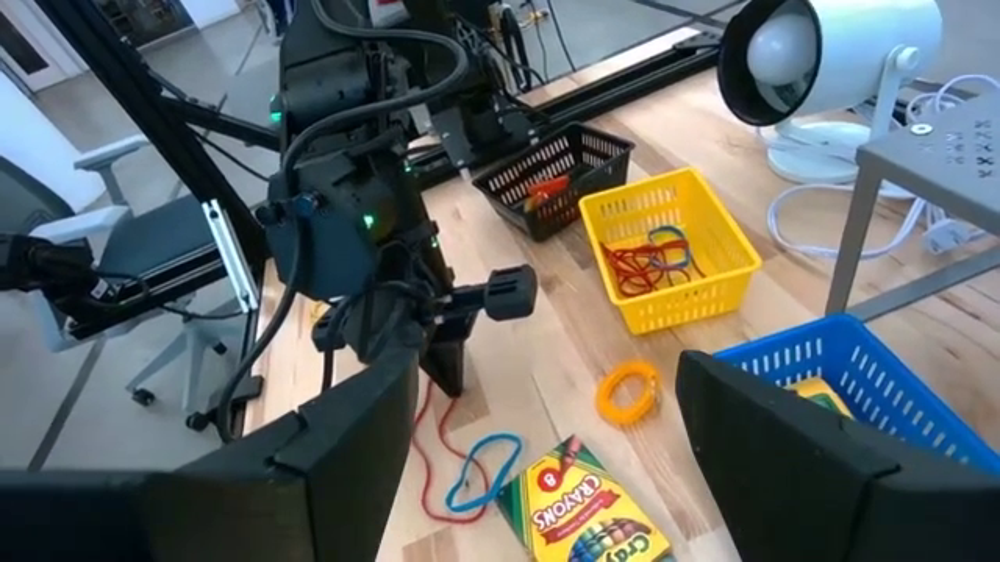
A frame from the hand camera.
To blur out the yellow tray located at <672, 200> for privacy, which half of the image can stay sharp, left or right?
=> left
If x were measured rightward from the left edge, which of the yellow tray located at <672, 200> and the image centre would have the higher x, the centre or the object?
=> the object
